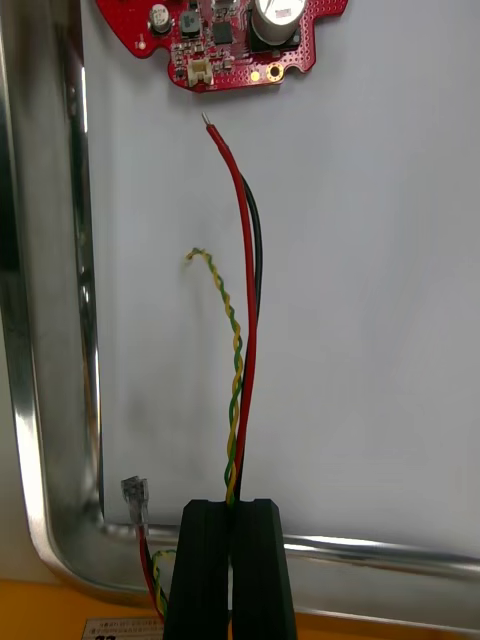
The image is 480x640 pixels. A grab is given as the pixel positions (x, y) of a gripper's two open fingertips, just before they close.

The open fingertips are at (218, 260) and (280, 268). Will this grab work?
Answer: Yes

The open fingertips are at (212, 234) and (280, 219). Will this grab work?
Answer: Yes

